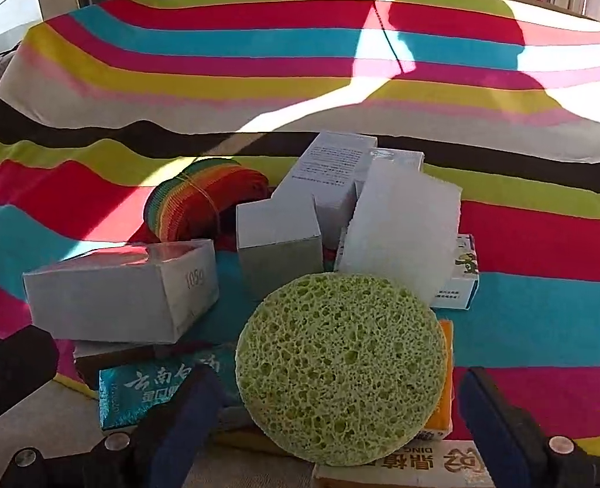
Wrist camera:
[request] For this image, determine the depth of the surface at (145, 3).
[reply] I'd say 48.1cm.
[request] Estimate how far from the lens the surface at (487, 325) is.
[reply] Its depth is about 17.1cm.
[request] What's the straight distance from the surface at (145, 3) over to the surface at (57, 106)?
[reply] Roughly 27.6cm in a straight line.
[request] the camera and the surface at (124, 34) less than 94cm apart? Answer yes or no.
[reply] yes
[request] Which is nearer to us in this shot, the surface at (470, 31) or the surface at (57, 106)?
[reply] Pretty sure it's the surface at (57, 106).
